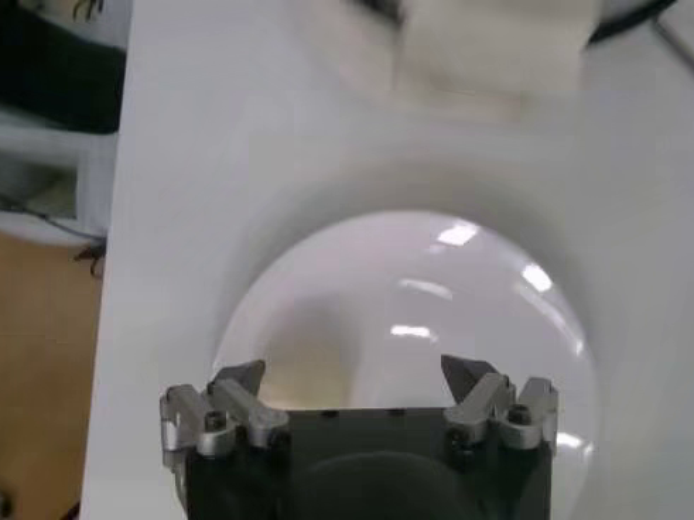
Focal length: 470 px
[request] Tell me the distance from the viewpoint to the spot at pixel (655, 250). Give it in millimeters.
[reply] Depth: 412 mm.
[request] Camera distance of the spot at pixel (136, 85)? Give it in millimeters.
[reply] That's 398 mm.
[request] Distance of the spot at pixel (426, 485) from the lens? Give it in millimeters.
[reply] Around 127 mm.
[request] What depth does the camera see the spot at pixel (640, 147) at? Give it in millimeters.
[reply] About 414 mm from the camera.
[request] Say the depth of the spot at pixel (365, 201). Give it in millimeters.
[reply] Approximately 403 mm.
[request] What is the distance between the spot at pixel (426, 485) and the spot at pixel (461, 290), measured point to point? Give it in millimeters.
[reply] It's about 279 mm.
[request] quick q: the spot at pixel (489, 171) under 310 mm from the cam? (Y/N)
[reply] N.
